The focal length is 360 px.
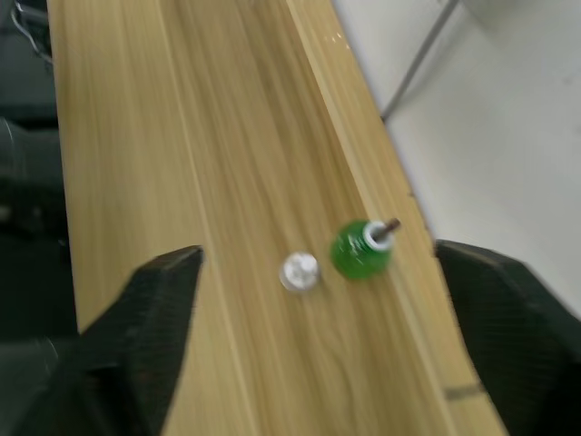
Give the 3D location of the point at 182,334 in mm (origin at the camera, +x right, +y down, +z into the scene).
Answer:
(-25, 27, 81)

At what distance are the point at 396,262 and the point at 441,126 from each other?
0.395 feet

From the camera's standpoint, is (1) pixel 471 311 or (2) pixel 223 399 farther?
(2) pixel 223 399

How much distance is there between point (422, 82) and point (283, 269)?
0.655ft

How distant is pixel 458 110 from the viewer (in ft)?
0.89

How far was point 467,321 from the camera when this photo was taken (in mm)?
85

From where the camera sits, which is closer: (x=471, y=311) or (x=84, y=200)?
(x=471, y=311)

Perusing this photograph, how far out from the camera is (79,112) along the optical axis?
0.30 metres

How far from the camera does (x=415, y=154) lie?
1.086 ft

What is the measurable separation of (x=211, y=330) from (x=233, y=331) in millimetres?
16

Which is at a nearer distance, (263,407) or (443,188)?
(263,407)

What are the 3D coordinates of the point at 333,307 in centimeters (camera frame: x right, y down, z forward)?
(3.4, 7.3, 28.3)

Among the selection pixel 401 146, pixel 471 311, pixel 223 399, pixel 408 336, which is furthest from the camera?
pixel 401 146

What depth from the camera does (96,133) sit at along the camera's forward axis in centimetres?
29.5

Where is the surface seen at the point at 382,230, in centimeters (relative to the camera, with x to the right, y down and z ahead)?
(6.7, 1.1, 25.7)

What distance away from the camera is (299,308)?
27.7 cm

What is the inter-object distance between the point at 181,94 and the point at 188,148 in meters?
0.06

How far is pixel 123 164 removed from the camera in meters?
0.29

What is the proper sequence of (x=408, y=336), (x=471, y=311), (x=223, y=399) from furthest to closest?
(x=408, y=336) > (x=223, y=399) > (x=471, y=311)

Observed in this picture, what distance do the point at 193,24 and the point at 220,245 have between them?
0.738ft

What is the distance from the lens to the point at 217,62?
0.34 m

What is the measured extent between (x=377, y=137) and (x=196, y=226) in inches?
7.71

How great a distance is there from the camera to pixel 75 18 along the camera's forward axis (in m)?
0.33
